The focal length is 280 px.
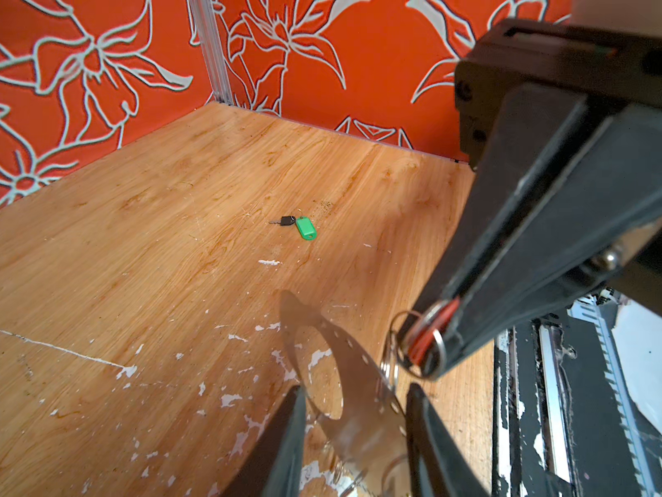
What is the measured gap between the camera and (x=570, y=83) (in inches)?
2.71

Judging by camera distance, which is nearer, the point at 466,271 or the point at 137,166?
the point at 466,271

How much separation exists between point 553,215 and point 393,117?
679 mm

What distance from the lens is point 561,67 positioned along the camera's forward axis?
0.073 metres

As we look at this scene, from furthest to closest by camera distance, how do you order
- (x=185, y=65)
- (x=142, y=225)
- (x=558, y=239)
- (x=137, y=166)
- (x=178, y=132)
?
(x=185, y=65)
(x=178, y=132)
(x=137, y=166)
(x=142, y=225)
(x=558, y=239)

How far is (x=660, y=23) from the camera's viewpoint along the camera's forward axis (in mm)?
62

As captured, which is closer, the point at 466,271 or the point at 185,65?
the point at 466,271

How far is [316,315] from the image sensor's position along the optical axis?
328mm

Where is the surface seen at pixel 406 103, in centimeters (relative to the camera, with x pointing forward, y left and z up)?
(63.5, -17.9, 31.9)

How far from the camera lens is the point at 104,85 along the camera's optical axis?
1.833 ft

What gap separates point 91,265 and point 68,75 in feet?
1.154

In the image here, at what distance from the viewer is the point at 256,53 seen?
2.330 feet

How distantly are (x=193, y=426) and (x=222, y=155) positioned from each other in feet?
1.499

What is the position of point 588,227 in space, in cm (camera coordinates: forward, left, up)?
(5.9, -5.9, 0.5)

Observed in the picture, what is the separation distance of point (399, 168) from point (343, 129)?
26.3cm

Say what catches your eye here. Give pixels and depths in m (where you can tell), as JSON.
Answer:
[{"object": "key ring", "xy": [362, 433]}, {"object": "orange-red tag", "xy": [422, 340], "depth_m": 0.074}]

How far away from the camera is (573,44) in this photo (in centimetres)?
7.5

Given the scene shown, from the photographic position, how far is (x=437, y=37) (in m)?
0.535
